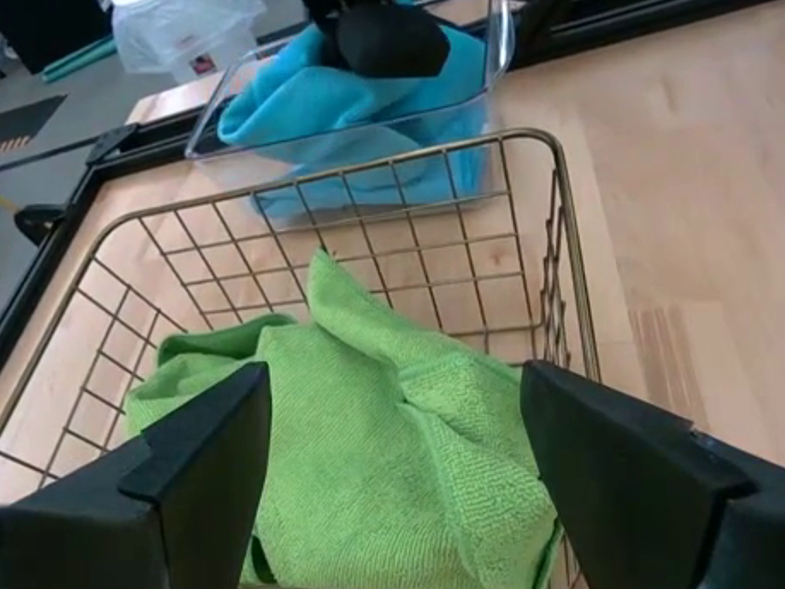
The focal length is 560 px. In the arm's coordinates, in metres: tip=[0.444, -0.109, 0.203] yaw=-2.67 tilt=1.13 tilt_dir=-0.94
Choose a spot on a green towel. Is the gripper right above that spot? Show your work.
Green towel: pixel (373, 447)
Spot straight below the gripper: (489, 582)
Error right in the image ≈ -0.049 m
Error up in the image ≈ 0.077 m
Image right, in the arm's axes = (cos(yaw), sin(yaw)) = (cos(-2.67), sin(-2.67)) = (-0.891, -0.454)
Image up, in the arm's axes = (-sin(yaw), cos(yaw)) = (0.454, -0.891)
Move = error right · image right + error up · image up = -0.049 · (-0.891, -0.454) + 0.077 · (0.454, -0.891) = (0.079, -0.046) m
New position = tip + move = (0.444, -0.109) + (0.079, -0.046) = (0.523, -0.155) m
Distance to move = √(0.079² + (-0.046)²) = 0.091 m
Lined up (within 0.02 m)? 0.091 ≥ 0.02, so no
